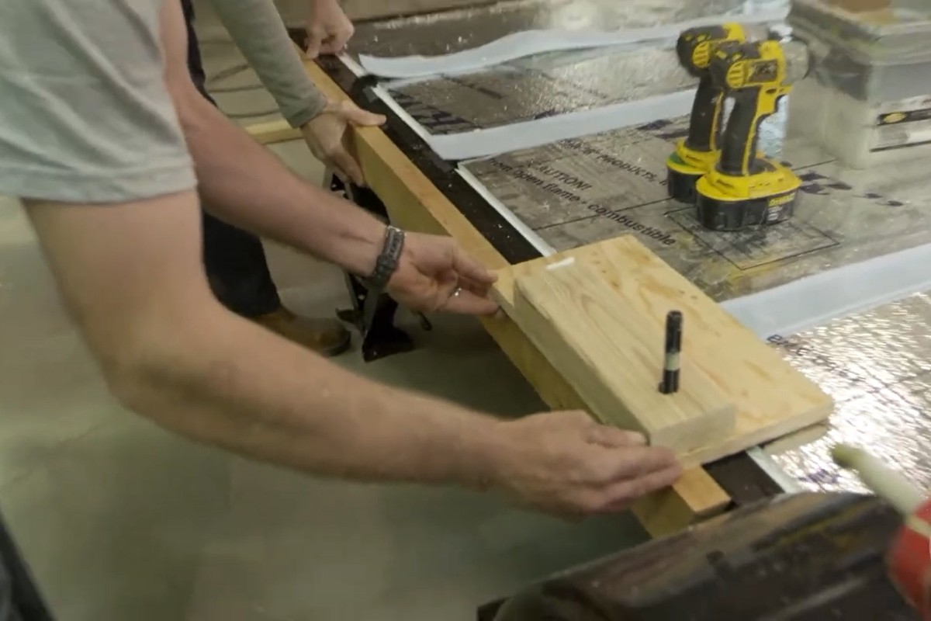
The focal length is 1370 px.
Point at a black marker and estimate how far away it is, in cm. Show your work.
Location: (671, 353)
Edges: (669, 393), (675, 311)
Apparent size = √((675 - 669)² + (393 - 311)²) = 82 px
True size ≈ 8.7 cm
Depth = focal length × true size / apparent size = 1370 × 8.7 / 82 = 145.4 cm
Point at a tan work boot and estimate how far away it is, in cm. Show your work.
Location: (307, 331)
Edges: (253, 317), (349, 344)
Apparent size = √((349 - 253)² + (344 - 317)²) = 100 px
True size ≈ 19.0 cm
Depth = focal length × true size / apparent size = 1370 × 19.0 / 100 = 260.3 cm
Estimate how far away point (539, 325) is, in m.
1.598
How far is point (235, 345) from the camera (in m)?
1.346
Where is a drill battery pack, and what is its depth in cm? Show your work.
Location: (746, 199)
Edges: (695, 206), (797, 189)
Apparent size = √((797 - 695)² + (206 - 189)²) = 103 px
True size ≈ 13.4 cm
Depth = focal length × true size / apparent size = 1370 × 13.4 / 103 = 178.2 cm
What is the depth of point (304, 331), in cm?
261.4
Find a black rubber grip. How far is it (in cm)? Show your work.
Location: (740, 135)
Edges: (734, 175), (749, 88)
Apparent size = √((749 - 734)² + (175 - 88)²) = 88 px
True size ≈ 11.1 cm
Depth = focal length × true size / apparent size = 1370 × 11.1 / 88 = 172.8 cm
